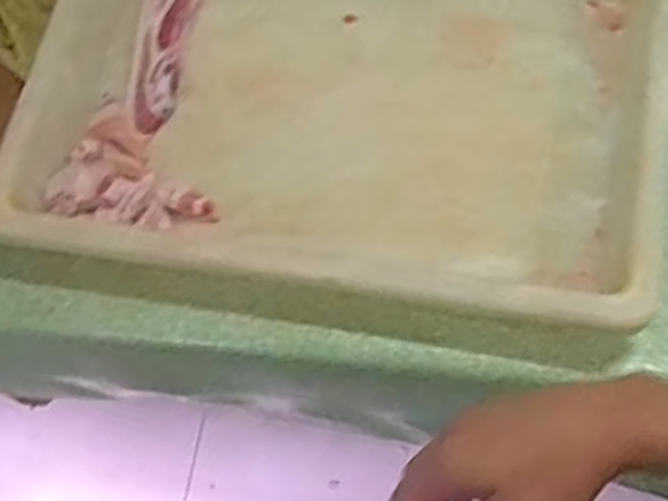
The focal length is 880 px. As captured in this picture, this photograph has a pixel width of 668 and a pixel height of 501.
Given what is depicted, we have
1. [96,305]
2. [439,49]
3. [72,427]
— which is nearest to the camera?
[96,305]

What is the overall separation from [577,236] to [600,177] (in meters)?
0.060

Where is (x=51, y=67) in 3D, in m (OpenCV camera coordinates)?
(-0.266, -0.169, 0.849)

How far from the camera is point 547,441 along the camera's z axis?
41.9 centimetres

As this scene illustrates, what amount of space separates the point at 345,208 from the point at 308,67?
0.540 ft

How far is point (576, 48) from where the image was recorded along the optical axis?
884 millimetres

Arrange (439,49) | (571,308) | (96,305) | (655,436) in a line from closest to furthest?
(655,436) < (571,308) < (96,305) < (439,49)

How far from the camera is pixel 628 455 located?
409 mm

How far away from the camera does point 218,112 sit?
0.888m

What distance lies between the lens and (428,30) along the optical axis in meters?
0.914

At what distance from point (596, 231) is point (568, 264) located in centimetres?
3.8

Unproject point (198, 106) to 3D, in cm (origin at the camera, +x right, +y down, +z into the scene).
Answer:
(-13.4, -14.0, 89.0)

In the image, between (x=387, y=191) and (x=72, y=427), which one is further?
(x=72, y=427)

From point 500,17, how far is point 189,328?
1.453ft

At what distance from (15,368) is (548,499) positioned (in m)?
0.648

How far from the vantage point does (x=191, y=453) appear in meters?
1.466

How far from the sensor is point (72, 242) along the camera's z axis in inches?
30.68

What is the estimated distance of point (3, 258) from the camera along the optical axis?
837mm

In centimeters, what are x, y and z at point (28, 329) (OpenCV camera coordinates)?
(-28.4, 7.5, 81.5)

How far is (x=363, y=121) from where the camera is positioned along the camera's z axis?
2.845ft

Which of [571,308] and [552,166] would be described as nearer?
[571,308]

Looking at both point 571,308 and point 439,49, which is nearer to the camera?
point 571,308

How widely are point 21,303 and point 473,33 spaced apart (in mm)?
514
